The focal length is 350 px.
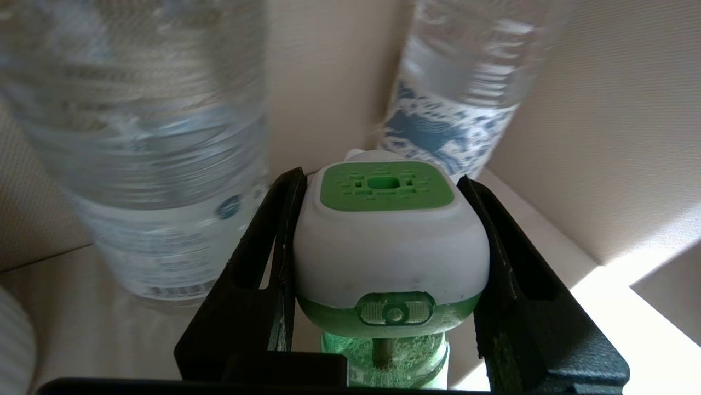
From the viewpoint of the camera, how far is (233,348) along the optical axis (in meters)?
0.07

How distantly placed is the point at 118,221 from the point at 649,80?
0.24m

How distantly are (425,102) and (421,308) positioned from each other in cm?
12.9

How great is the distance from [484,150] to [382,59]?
0.264ft

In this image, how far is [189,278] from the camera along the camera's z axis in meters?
0.14

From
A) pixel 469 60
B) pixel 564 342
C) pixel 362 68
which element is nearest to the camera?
pixel 564 342

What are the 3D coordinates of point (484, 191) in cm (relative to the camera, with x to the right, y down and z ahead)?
(4.0, -0.2, 10.5)

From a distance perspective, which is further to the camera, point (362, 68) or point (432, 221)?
point (362, 68)

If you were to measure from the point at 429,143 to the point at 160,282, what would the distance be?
146 millimetres

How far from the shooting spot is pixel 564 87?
20.6cm

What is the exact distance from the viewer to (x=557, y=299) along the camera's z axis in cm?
7.6

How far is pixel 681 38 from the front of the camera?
0.16 meters

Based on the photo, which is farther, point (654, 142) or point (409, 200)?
point (654, 142)

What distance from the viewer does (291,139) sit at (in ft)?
0.69

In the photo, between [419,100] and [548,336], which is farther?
[419,100]

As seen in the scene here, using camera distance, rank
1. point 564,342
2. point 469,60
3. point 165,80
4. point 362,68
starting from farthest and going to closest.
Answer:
point 362,68
point 469,60
point 165,80
point 564,342

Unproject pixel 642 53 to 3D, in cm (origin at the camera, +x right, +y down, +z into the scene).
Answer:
(14.2, -7.1, 17.0)

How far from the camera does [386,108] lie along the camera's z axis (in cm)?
24.1

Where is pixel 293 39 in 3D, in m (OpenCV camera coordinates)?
(-0.029, -0.077, 0.169)

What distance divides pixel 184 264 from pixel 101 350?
0.07 m

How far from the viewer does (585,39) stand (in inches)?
7.43

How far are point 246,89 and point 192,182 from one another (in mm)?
33

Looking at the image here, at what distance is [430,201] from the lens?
9.0cm
